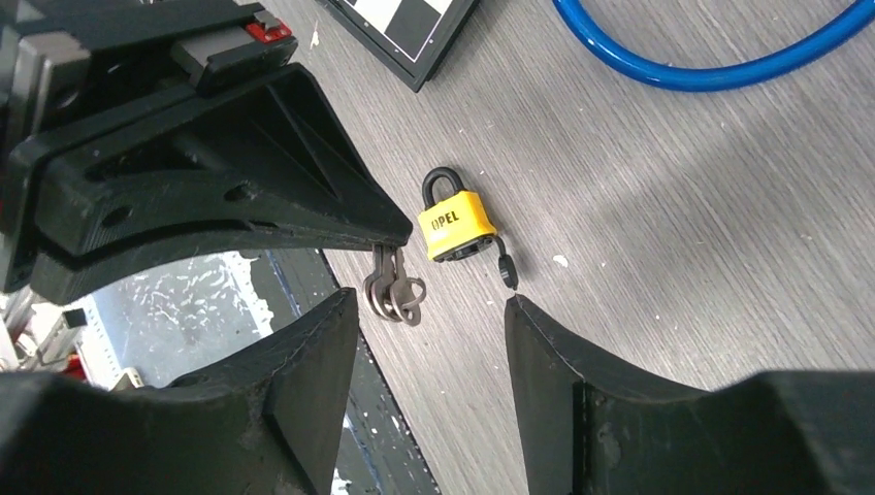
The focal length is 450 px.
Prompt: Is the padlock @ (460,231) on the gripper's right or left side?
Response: Right, as far as I can tell.

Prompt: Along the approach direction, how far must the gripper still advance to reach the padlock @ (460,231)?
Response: Roughly 12.1 cm.

